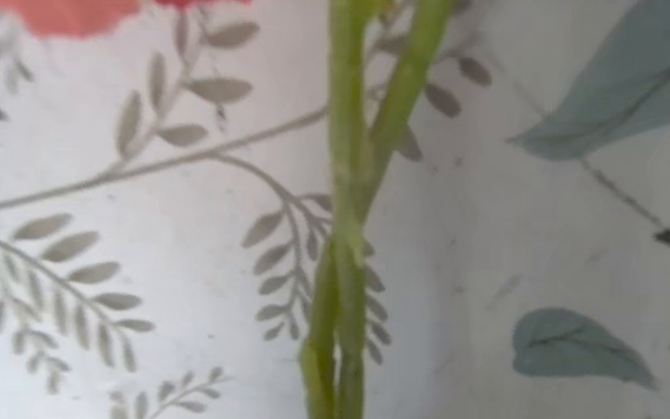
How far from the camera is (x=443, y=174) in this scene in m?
0.091

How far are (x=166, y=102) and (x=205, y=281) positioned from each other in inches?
1.16

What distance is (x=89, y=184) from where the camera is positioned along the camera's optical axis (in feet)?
0.339

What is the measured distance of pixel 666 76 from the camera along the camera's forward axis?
0.277 ft

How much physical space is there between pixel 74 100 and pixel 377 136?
0.178 feet

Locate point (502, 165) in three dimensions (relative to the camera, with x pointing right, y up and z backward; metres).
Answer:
(0.026, 0.006, -0.089)

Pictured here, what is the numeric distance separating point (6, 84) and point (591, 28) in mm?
99

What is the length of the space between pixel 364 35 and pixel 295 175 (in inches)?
0.92

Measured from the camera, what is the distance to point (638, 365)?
0.086 m

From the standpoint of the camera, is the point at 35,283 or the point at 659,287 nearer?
the point at 659,287

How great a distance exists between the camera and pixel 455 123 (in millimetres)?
91

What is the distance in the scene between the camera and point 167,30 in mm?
99

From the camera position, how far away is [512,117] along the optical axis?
89 mm

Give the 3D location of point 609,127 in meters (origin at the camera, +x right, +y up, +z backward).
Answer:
(0.041, 0.011, -0.086)

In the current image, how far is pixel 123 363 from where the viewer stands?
0.340 ft

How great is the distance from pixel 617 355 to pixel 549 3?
5.2 cm

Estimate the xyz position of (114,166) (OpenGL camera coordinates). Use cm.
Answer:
(-3.9, 0.6, -10.2)

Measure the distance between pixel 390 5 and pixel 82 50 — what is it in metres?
0.053

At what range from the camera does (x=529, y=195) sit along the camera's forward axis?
0.291 ft
